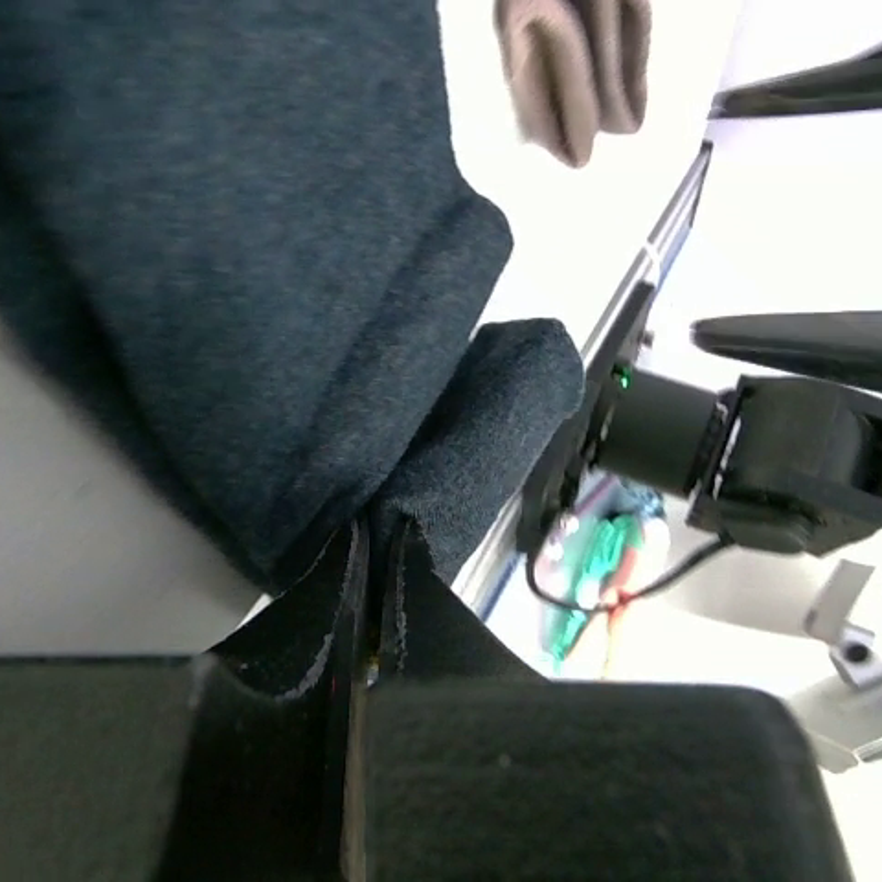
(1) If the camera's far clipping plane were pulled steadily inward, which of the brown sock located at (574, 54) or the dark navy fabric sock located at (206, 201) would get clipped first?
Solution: The brown sock.
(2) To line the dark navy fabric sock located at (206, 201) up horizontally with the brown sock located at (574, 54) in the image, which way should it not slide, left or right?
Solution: Left.
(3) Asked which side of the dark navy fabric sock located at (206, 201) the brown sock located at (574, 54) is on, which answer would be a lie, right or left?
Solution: Left.
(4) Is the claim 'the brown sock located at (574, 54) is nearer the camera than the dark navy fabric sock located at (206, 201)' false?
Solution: Yes.
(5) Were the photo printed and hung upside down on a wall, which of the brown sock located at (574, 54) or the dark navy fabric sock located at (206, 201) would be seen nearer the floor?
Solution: The brown sock.
